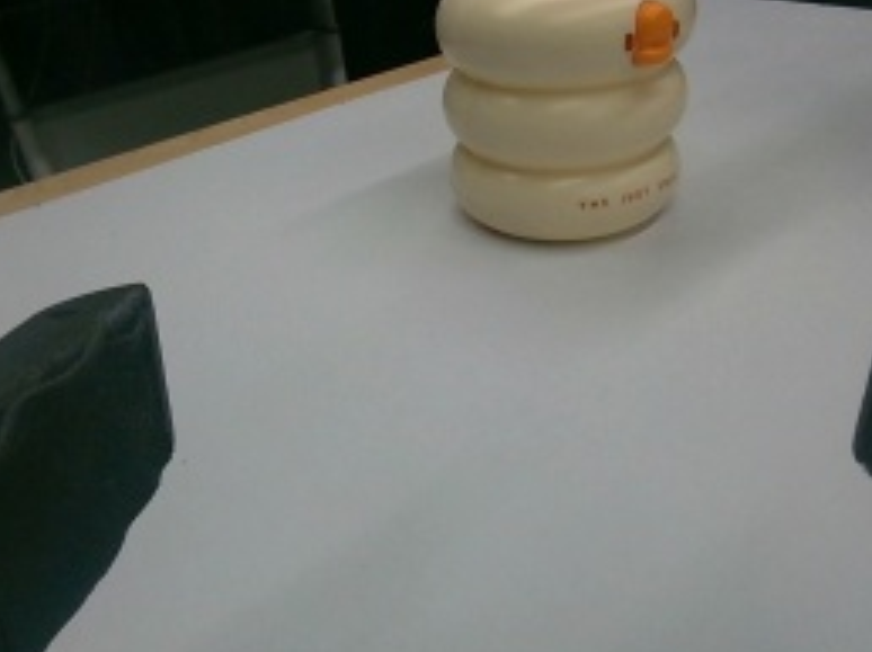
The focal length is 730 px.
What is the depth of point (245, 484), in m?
0.213
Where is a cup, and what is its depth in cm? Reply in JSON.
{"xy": [566, 86], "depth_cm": 27.3}
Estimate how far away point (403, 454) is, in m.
0.219
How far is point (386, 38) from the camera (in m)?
1.989
